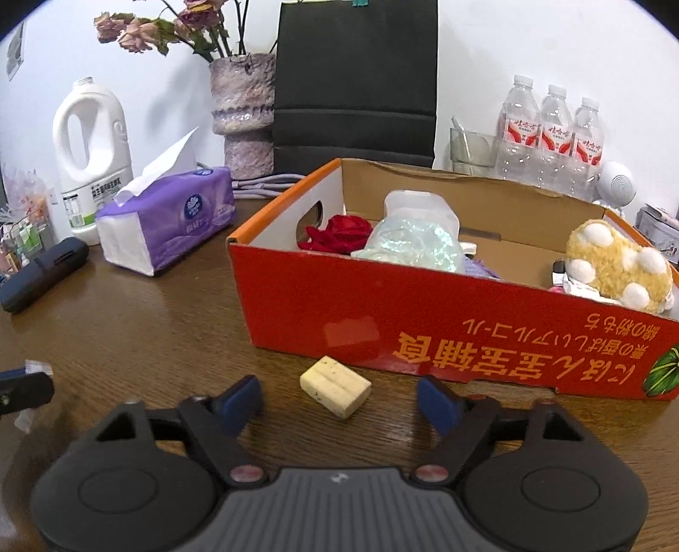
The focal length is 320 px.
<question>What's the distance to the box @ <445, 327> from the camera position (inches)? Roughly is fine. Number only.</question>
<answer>5</answer>
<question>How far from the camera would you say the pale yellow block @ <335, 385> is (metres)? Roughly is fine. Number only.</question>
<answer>0.15</answer>
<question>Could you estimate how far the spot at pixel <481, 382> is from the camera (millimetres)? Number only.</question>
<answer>162</answer>
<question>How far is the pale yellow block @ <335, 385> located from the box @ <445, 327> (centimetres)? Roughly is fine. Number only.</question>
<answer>6</answer>
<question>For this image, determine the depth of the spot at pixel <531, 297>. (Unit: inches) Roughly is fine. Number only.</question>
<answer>5</answer>
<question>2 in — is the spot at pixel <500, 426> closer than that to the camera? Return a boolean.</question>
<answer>False</answer>
